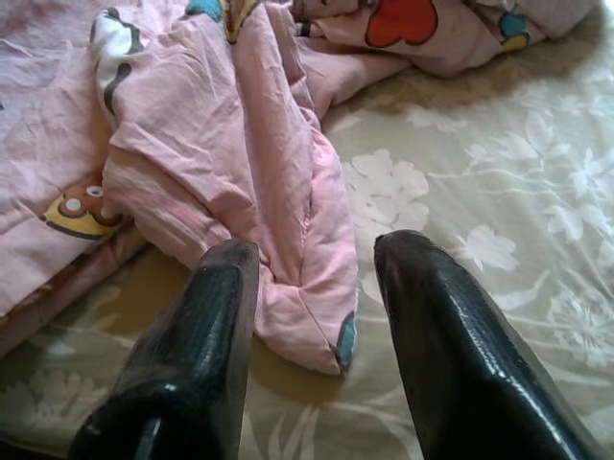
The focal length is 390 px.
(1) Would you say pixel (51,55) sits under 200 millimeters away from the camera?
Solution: nope
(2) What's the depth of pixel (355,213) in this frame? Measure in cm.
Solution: approx. 34.0 centimeters
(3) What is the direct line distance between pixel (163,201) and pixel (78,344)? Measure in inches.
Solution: approx. 5.2 inches
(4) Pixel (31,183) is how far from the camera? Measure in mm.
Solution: approx. 300 millimeters
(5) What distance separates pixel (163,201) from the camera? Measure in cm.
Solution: approx. 26.9 centimeters
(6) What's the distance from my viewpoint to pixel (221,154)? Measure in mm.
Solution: approx. 298 millimeters
